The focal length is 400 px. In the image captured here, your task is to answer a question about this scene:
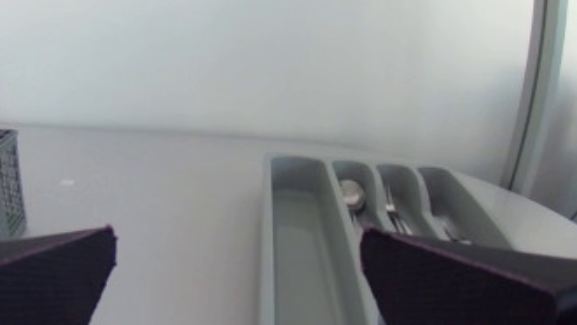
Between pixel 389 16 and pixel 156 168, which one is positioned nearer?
pixel 156 168

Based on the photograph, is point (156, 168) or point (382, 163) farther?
point (156, 168)

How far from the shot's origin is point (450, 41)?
0.81 meters

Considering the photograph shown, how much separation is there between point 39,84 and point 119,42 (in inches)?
8.25

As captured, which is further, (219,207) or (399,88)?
(399,88)

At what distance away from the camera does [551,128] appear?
0.92 meters

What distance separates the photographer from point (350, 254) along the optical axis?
360 mm

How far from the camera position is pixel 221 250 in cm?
42.0

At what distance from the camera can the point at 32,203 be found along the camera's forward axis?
17.34 inches

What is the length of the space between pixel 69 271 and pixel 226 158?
24.27 inches

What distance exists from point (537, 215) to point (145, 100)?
769 millimetres

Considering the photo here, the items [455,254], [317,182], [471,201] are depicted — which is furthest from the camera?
[317,182]

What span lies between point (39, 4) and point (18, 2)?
0.182 ft

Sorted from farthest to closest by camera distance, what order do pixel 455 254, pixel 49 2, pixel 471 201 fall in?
pixel 49 2 → pixel 471 201 → pixel 455 254

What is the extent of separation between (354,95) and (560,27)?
45.2 cm

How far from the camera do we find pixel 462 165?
0.93 metres

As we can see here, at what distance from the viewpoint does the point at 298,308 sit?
13.65 inches

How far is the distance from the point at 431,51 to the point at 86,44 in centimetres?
73.4

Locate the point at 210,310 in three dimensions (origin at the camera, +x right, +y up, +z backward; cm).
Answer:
(-6.6, -13.2, -33.1)

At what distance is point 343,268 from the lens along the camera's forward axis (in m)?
0.37

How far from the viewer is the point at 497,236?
0.41m

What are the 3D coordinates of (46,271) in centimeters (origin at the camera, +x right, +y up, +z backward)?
(-4.3, -2.1, -6.1)

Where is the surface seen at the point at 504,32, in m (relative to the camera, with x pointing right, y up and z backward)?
(0.528, 0.299, -0.820)
